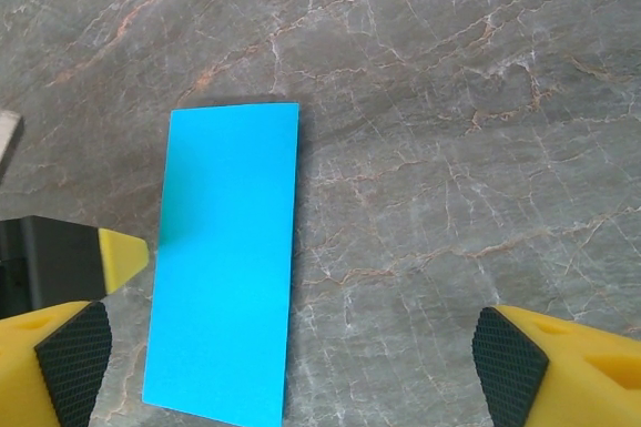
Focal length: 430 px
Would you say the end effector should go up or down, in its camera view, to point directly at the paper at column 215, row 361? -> Down
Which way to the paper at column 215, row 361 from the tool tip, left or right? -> Left
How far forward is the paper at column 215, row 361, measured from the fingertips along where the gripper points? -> 0.112 meters
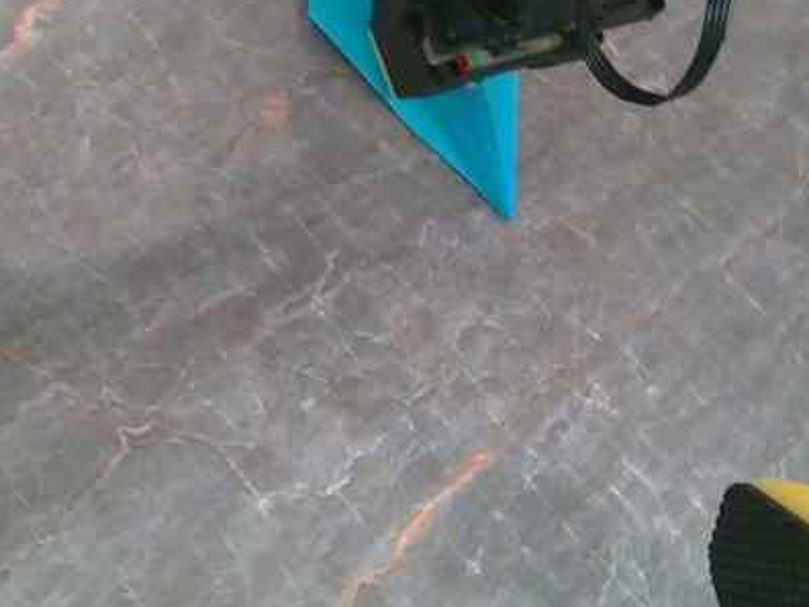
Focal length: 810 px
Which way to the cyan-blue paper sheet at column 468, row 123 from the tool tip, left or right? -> Right
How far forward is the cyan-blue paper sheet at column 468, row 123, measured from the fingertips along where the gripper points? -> 0.278 meters
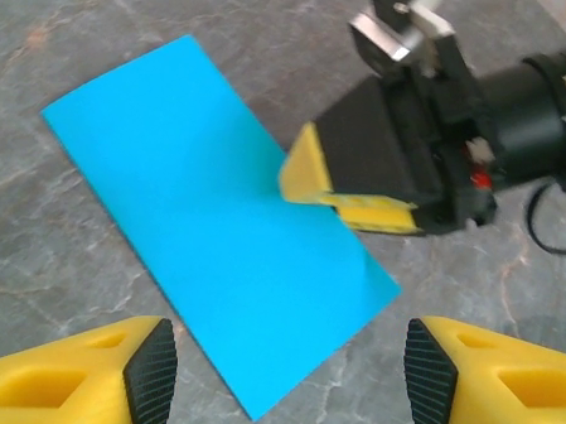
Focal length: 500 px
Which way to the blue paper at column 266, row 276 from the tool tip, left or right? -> Left
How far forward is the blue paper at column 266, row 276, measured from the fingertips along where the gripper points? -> 0.142 meters
